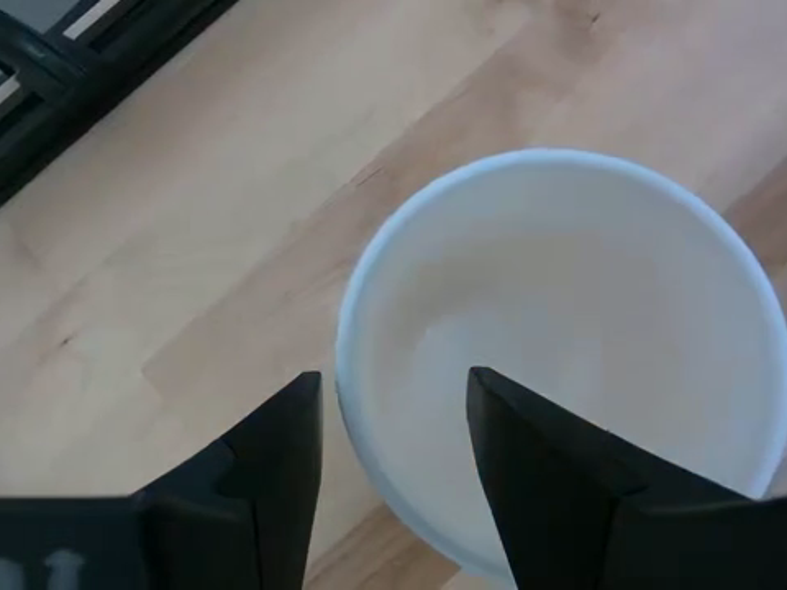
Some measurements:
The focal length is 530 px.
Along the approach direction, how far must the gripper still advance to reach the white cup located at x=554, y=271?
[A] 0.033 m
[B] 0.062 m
A
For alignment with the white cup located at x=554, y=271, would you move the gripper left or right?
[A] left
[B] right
B
